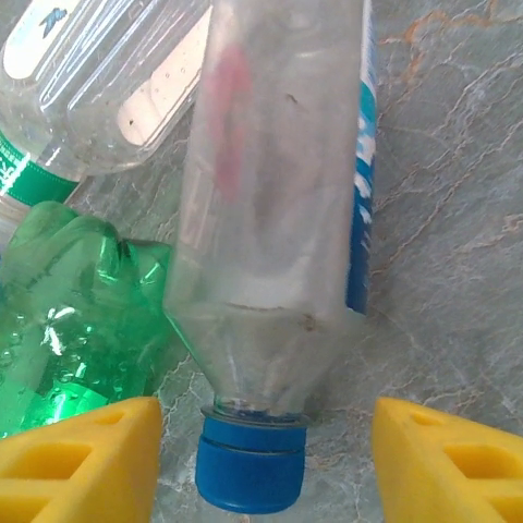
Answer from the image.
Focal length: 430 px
- Which is nearer to bumping into the top border of the picture: the blue cap located at 251,463 or the green bottle located at 55,327?
- The green bottle
- From the viewpoint of someone looking back toward the camera, is the green bottle located at 55,327 left of the blue cap located at 251,463?
- No
- True or false: from the camera, it is false that the blue cap located at 251,463 is right of the green label located at 22,170?
- False
- Rejecting the object shown higher in the frame, which of the green bottle located at 55,327 or the green label located at 22,170 would be chosen?
- The green bottle
